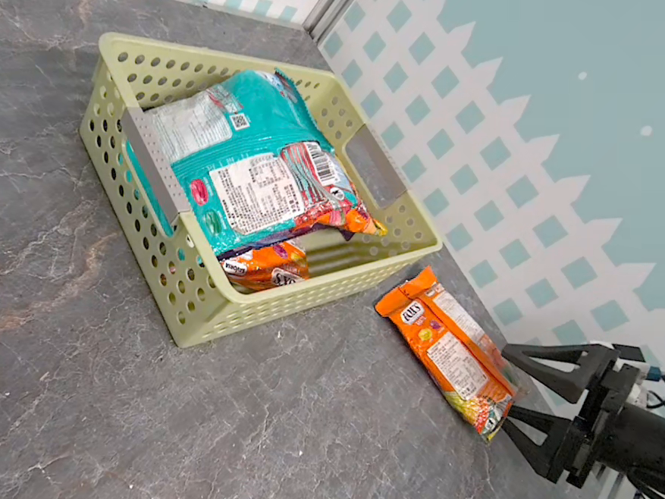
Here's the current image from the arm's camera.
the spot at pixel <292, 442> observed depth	38cm.
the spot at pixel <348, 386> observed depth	46cm.
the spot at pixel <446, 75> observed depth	81cm.
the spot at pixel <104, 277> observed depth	34cm.
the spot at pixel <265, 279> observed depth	42cm.
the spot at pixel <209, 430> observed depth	33cm.
